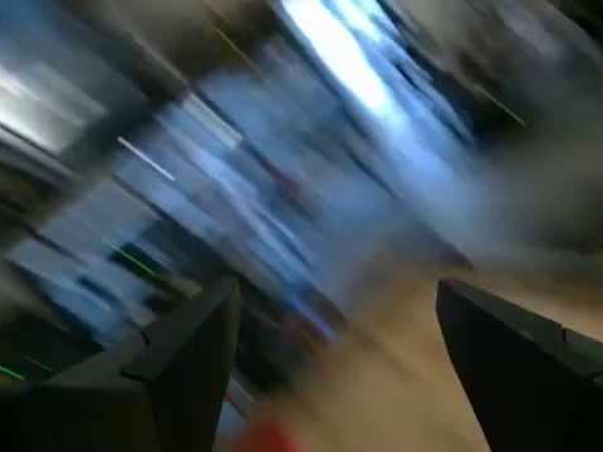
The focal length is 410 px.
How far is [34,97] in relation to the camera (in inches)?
68.73

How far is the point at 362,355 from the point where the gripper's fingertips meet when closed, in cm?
59.2

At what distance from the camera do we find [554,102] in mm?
870

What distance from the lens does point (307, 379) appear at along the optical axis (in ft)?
2.328

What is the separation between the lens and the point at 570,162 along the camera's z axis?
0.712 meters

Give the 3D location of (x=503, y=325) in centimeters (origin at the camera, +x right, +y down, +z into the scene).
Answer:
(3.8, 1.9, 7.7)

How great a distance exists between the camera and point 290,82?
6.188ft

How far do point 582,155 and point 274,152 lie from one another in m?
1.395

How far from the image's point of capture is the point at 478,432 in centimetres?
41.2

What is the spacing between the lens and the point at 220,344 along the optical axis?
8.5 centimetres

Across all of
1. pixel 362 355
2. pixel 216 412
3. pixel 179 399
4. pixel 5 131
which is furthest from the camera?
pixel 5 131

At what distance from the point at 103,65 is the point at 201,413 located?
6.670ft

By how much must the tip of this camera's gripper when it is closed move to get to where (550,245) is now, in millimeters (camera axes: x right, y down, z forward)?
(344, 9, 463)

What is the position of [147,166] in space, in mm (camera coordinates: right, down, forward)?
(-704, -274, 1883)

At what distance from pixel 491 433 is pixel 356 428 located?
505 mm

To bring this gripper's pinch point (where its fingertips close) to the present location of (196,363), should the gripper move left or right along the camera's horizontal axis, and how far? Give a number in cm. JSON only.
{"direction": "left", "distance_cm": 3.2}

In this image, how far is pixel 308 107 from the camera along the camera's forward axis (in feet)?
6.260

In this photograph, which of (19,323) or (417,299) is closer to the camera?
(417,299)

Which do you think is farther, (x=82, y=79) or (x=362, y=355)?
(x=82, y=79)

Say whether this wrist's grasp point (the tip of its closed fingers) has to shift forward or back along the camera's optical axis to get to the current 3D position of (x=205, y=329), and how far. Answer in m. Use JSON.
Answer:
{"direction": "back", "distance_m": 0.032}

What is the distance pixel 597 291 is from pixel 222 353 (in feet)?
1.688

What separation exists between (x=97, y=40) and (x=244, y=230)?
3.389ft

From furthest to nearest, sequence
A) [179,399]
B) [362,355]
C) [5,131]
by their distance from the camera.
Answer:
[5,131]
[362,355]
[179,399]

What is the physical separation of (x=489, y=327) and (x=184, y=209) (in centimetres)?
194.2

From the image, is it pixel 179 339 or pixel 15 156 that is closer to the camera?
pixel 179 339

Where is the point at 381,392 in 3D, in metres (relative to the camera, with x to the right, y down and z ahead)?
(0.110, 0.229, 0.558)

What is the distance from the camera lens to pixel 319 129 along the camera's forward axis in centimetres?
192.6
